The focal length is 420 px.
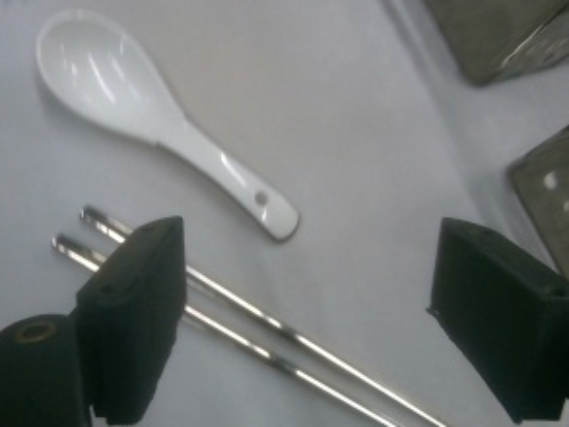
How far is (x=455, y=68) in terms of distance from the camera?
0.233m

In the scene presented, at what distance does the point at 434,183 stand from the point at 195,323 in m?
0.130

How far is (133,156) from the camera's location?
0.186 m

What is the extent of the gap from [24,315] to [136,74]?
11.2cm

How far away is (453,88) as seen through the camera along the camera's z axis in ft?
0.752

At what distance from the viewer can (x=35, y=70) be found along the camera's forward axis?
191mm

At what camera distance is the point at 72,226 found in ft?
0.565

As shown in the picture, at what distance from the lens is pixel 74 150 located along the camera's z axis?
182mm

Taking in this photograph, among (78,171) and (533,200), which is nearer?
(78,171)

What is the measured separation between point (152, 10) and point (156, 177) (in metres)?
0.092

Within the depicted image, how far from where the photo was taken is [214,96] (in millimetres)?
203

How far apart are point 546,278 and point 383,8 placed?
20.8 cm

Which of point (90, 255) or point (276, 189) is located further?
point (276, 189)

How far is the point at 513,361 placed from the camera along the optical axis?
0.245ft

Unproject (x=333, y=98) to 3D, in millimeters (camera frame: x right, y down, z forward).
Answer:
(24, -58, 214)

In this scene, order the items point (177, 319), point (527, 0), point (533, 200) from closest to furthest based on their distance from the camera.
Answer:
point (177, 319) → point (527, 0) → point (533, 200)

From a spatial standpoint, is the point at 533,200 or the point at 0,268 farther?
the point at 533,200

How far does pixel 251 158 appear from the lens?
196 mm

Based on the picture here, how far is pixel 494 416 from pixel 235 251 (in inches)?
5.07

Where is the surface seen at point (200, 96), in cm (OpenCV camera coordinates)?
(-4.0, -5.6, 20.2)

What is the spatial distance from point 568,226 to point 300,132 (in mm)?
127

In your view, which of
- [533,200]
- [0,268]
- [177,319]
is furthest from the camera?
[533,200]

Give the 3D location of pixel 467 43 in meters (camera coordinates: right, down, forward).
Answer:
(0.094, -0.088, 0.221)
